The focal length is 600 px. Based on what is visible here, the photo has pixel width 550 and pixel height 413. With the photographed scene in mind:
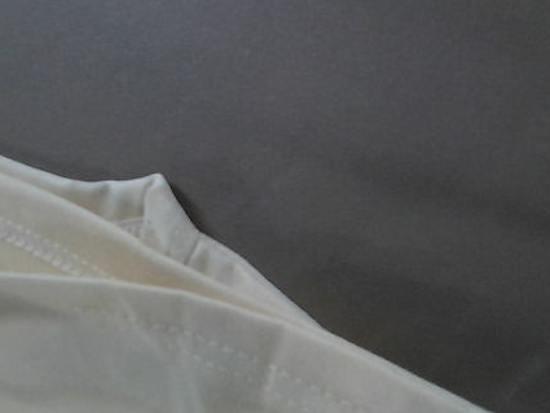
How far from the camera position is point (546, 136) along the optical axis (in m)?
0.144

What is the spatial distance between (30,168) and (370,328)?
0.363 ft

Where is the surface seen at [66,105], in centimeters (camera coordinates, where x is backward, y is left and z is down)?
(-17.8, 6.2, -3.0)

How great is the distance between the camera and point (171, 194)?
167mm

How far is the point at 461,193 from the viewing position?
149 millimetres

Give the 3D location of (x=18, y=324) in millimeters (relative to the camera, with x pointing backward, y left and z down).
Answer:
(-178, 78, 36)

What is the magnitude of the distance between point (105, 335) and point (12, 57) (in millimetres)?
90

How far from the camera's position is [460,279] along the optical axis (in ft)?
0.487

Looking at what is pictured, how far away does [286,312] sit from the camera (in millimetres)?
157

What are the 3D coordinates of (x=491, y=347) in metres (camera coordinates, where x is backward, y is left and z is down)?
(-0.146, -0.053, 0.034)

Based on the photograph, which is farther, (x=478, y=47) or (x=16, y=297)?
(x=16, y=297)

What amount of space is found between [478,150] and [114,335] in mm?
110

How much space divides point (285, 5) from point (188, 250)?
0.071 m

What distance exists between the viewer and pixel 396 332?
152mm

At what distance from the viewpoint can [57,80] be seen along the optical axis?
0.588 feet

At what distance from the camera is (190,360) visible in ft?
0.535

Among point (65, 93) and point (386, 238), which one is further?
point (65, 93)

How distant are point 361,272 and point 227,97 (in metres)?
0.060

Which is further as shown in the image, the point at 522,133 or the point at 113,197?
the point at 113,197

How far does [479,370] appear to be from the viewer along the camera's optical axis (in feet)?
0.480
